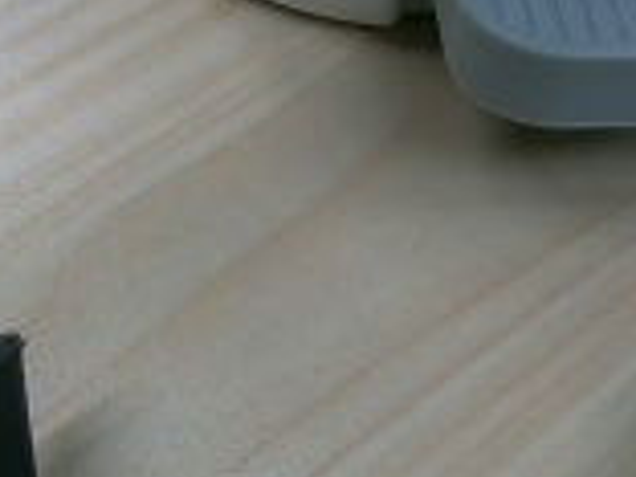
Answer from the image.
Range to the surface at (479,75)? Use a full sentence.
In camera coordinates, the surface at (479,75) has a depth of 10.8 centimetres.

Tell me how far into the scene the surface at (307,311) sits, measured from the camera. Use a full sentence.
The distance from the camera to the surface at (307,311) is 11.8 centimetres.

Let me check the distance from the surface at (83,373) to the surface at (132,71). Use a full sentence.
Taking depth into account, the surface at (83,373) and the surface at (132,71) are 5.2 centimetres apart.

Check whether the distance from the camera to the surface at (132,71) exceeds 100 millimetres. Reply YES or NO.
YES

